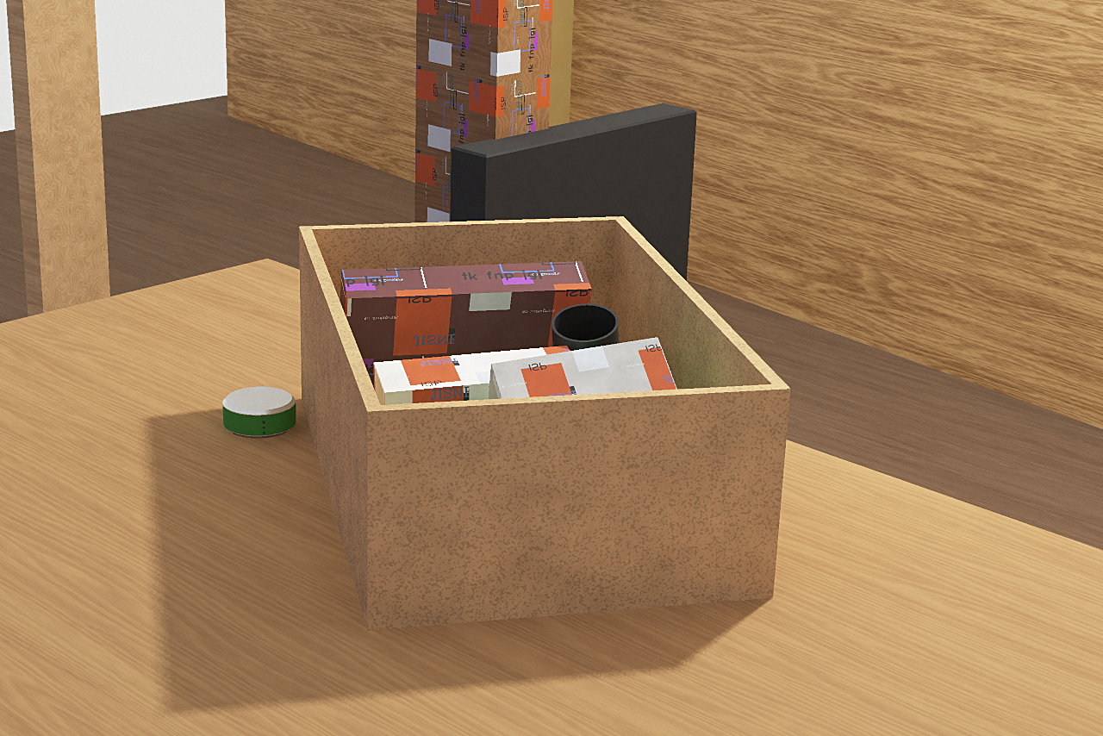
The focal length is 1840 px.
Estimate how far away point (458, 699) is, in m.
1.605
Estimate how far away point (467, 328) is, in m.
2.089
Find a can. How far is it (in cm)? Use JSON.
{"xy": [258, 412], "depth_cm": 212.8}
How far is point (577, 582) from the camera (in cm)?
175.0
